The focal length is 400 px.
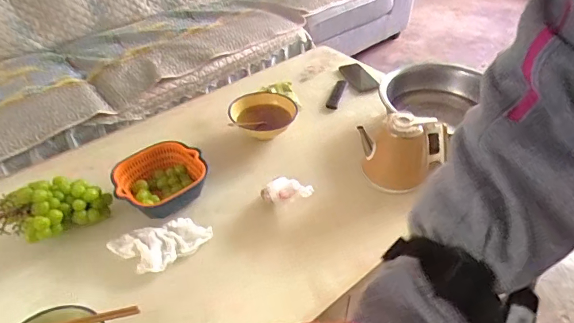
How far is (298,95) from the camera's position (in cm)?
117.0

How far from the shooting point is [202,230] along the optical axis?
2.731 feet

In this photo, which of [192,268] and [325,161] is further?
[325,161]

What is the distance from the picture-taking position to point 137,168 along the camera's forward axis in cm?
92.4

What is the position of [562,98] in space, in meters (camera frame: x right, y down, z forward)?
(0.167, -0.038, 0.240)

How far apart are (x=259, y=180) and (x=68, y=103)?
2.713 ft

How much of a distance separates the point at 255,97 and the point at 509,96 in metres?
0.856

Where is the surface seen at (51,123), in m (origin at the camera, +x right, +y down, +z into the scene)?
(-0.781, -0.125, 1.319)

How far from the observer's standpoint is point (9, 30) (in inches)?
64.11

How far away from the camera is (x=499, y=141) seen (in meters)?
0.253

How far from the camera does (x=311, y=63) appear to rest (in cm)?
127.0

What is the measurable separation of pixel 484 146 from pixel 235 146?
0.820 m

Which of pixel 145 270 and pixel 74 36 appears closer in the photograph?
pixel 145 270

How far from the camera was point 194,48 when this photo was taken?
5.195 feet

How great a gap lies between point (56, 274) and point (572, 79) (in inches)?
33.54

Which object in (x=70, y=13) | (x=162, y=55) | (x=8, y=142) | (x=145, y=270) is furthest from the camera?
(x=70, y=13)

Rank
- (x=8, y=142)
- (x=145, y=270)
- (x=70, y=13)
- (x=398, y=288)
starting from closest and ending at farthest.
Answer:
(x=398, y=288) → (x=145, y=270) → (x=8, y=142) → (x=70, y=13)

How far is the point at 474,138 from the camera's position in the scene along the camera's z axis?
10.31 inches

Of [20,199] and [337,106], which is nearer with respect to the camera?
[20,199]

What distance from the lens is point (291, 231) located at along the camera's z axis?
829 millimetres

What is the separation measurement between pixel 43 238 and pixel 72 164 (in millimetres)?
352

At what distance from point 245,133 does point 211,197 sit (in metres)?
0.195

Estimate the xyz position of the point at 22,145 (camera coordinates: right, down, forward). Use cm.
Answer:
(-84.1, -5.2, 126.2)
